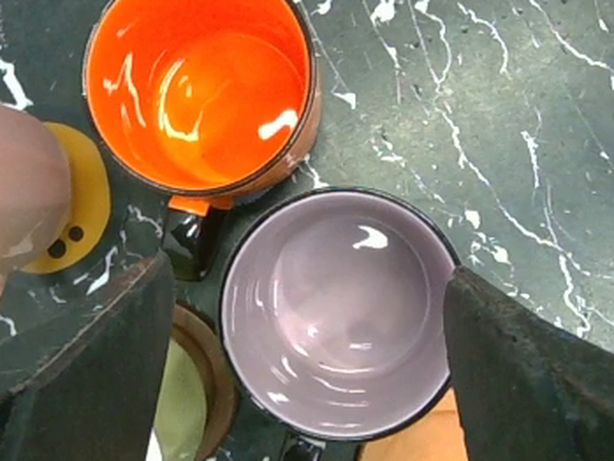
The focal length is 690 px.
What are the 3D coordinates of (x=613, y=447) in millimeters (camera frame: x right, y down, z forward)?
(29, 21, 66)

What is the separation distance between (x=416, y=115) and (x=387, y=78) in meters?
0.02

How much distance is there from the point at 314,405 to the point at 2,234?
131mm

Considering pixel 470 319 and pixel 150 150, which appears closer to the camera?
pixel 470 319

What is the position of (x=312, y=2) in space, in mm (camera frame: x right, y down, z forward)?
(3, -112, 334)

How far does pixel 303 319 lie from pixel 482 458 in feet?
0.69

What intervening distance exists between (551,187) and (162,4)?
196mm

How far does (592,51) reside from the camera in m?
0.33

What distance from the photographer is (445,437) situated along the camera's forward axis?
0.33 m

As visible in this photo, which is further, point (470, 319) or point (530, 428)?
point (470, 319)

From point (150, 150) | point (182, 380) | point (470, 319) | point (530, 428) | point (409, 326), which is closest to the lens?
point (530, 428)

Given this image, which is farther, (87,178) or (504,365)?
(87,178)

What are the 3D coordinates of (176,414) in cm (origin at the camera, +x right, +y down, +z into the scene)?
(-4.7, 6.6, 25.1)

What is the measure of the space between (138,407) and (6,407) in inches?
2.08

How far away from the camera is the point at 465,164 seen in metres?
0.33

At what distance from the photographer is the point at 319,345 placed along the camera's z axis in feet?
1.06

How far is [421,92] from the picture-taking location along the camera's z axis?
1.087ft

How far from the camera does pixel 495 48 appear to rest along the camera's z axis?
32.9 cm

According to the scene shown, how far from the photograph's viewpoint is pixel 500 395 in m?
0.11

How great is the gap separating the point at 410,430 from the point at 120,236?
0.17 meters

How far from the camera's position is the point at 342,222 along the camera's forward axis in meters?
0.32

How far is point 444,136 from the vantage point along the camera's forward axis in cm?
33.1

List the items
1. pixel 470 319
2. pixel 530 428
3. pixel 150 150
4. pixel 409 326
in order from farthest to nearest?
1. pixel 409 326
2. pixel 150 150
3. pixel 470 319
4. pixel 530 428
